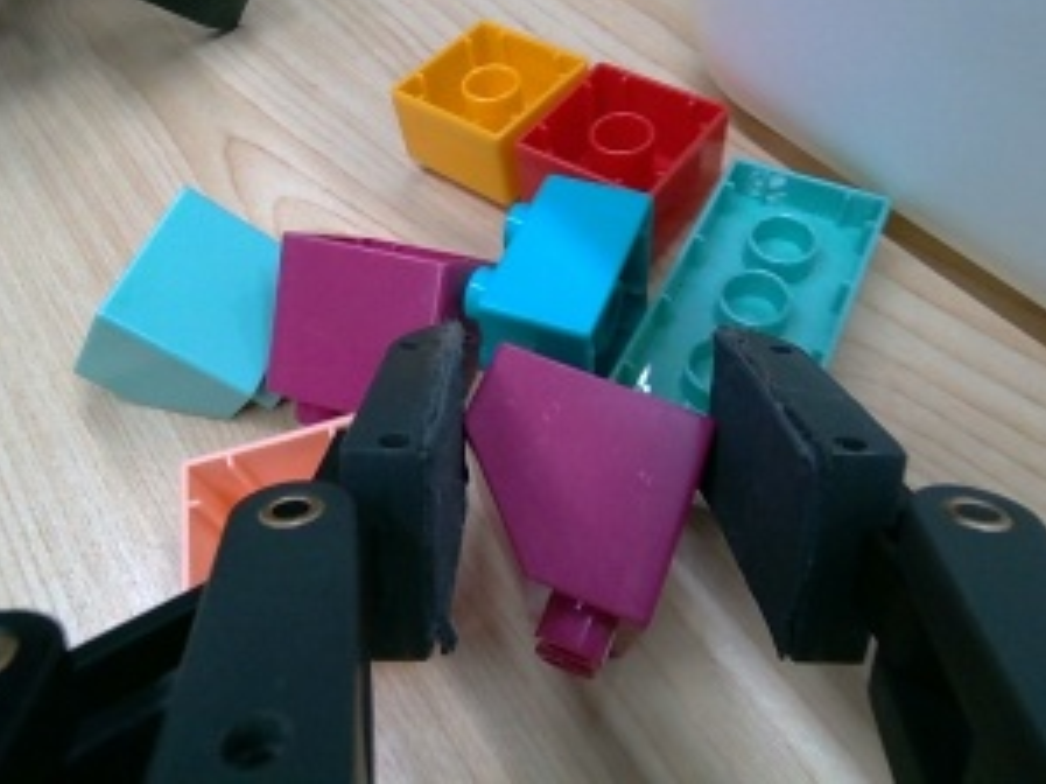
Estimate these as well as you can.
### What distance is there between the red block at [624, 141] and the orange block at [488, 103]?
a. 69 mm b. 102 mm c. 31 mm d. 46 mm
c. 31 mm

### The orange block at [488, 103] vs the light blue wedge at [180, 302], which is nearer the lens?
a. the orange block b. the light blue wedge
b. the light blue wedge

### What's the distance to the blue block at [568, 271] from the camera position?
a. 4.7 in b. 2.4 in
a. 4.7 in

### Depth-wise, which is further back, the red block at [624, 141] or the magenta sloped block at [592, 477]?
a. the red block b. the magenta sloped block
a. the red block

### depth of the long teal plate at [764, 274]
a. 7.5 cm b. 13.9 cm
b. 13.9 cm

